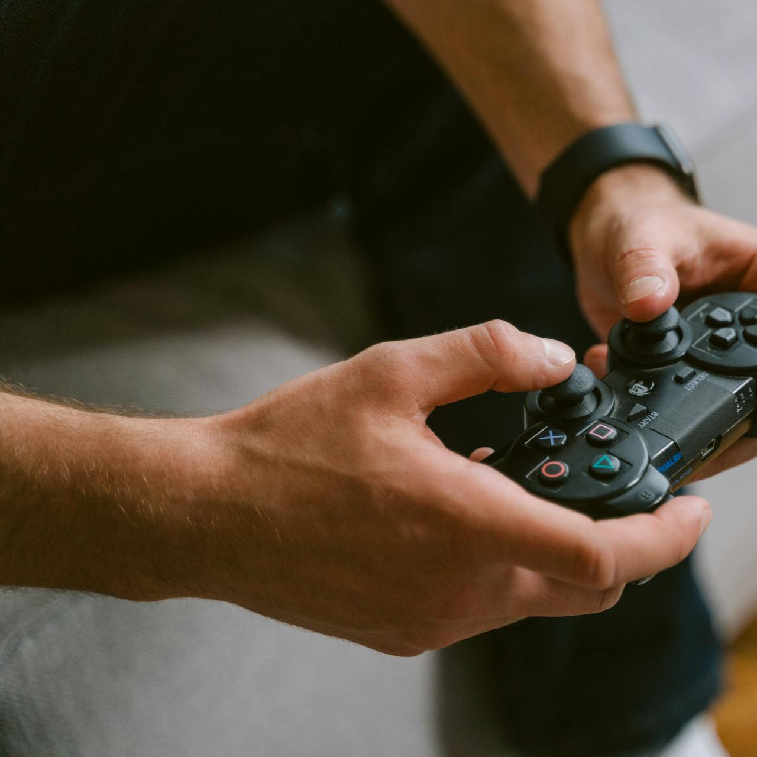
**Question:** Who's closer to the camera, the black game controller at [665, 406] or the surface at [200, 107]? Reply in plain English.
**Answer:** The black game controller at [665, 406] sits closer.

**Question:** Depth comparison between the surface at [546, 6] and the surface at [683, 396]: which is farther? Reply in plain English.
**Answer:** Probably the surface at [546, 6].

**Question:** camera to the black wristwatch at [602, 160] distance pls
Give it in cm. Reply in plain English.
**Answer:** The camera is 65.1 cm from the black wristwatch at [602, 160].

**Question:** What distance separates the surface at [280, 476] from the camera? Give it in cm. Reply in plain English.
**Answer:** About 50.2 cm.

